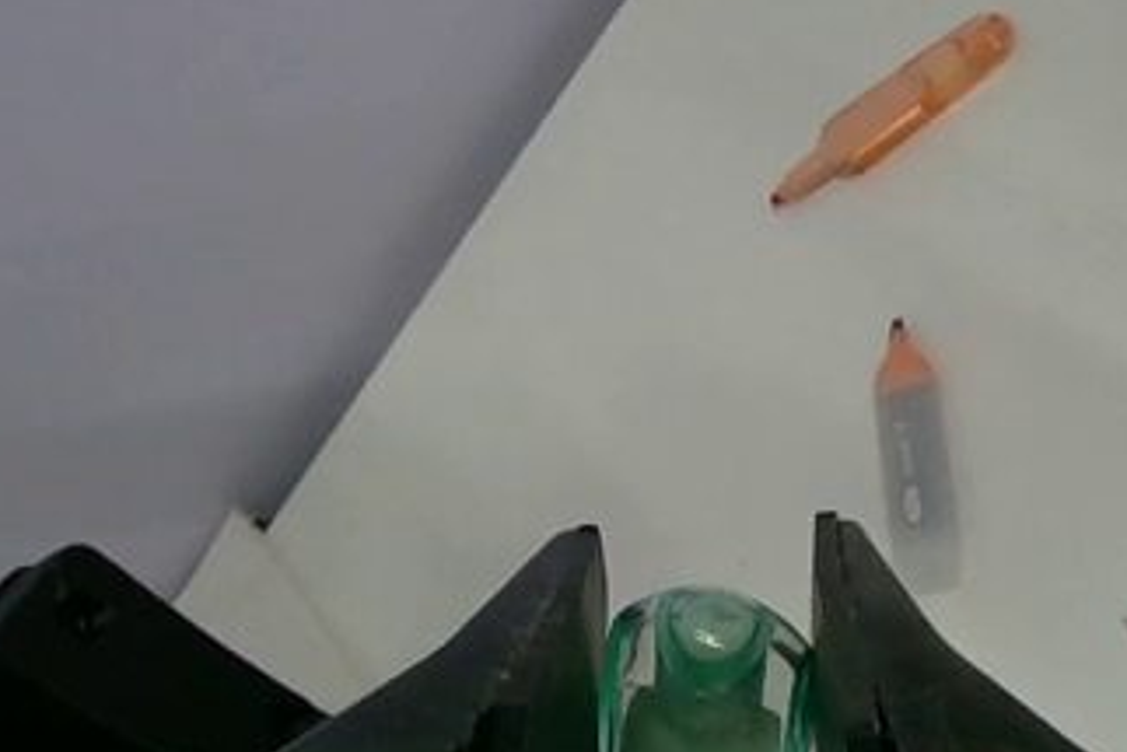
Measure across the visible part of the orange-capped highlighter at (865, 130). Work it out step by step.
Real size ≈ 11.7 cm
Edges: (771, 204), (1007, 22)
Apparent size = sqrt((1007 - 771)^2 + (204 - 22)^2) = 298 px
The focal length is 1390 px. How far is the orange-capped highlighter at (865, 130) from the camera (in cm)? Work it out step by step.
Distance = focal length * real size / apparent size = 1390 * 11.7 / 298 = 54.6 cm
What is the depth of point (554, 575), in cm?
12.6
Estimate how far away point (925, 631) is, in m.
0.110
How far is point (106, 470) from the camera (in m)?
0.663
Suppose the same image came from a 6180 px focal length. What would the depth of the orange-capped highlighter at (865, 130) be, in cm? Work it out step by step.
Distance = focal length * real size / apparent size = 6180 * 11.7 / 298 = 242.6 cm
